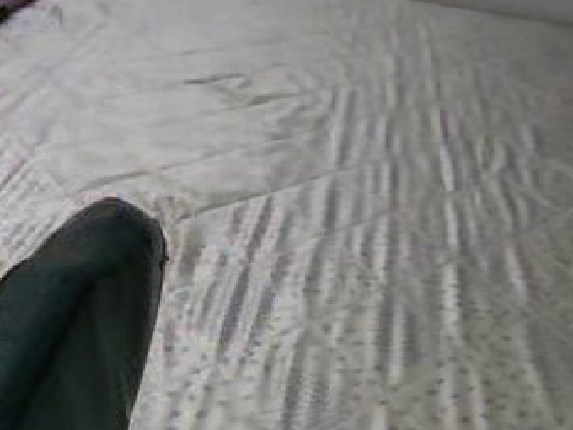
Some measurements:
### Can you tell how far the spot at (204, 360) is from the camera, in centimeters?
56.8 centimetres.

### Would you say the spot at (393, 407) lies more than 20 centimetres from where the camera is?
Yep.

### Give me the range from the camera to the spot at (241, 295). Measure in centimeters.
63.4 centimetres.

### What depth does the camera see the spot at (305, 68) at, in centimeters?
105.4 centimetres.

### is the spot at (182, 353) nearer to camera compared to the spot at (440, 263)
Yep.

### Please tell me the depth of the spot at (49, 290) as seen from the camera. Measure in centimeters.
7.2 centimetres.

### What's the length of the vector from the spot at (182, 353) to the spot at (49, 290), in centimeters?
51.5 centimetres.

